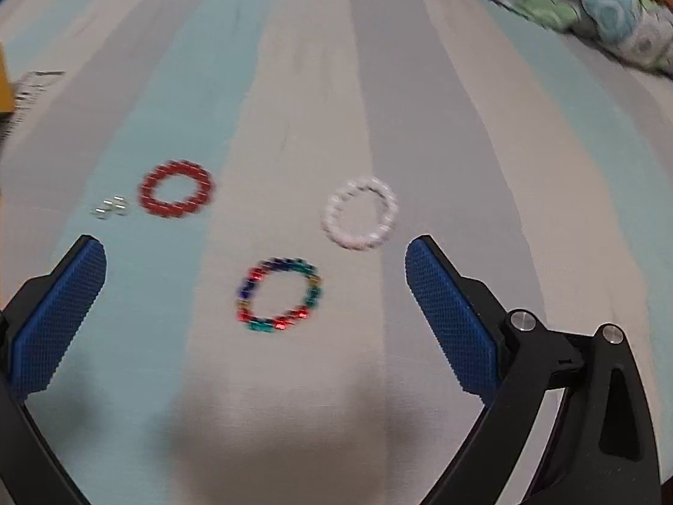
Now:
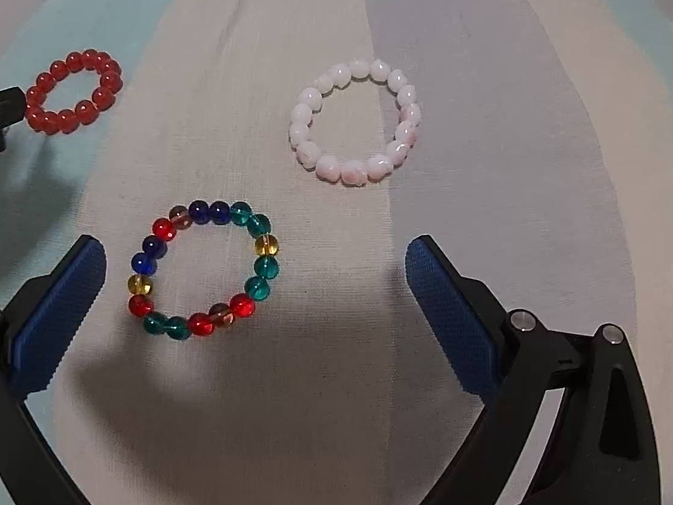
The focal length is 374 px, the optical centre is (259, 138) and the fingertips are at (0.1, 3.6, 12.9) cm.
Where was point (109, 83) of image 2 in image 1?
[206, 186]
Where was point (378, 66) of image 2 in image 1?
[374, 181]
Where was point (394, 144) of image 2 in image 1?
[382, 227]
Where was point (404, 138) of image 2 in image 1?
[388, 223]
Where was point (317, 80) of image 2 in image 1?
[338, 190]
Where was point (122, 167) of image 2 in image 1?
[223, 238]
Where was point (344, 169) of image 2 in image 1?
[355, 241]
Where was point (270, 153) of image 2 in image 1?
[312, 232]
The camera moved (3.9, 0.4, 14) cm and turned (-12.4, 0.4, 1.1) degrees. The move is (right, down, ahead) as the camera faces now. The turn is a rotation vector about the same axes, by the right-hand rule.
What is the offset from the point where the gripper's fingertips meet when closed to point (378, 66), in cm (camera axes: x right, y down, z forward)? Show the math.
In image 1: (374, 181)
Lens distortion: too large to triangulate
Estimated depth ≈ 19.6 cm
Right of the camera ≈ 6.5 cm
Down from the camera ≈ -3.9 cm
Offset = (right, down, depth) - fingertips = (6.5, -3.9, 19.6) - (0.1, 3.6, 12.9) = (6.4, -7.5, 6.7) cm
Is that point where the fingertips would close? no
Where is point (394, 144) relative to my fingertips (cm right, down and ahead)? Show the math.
In image 1: (382, 227)
Lens distortion: too large to triangulate
Estimated depth ≈ 16.8 cm
Right of the camera ≈ 6.4 cm
Down from the camera ≈ 0.3 cm
Offset = (right, down, depth) - fingertips = (6.4, 0.3, 16.8) - (0.1, 3.6, 12.9) = (6.3, -3.3, 3.9) cm
Is that point where the fingertips would close? no
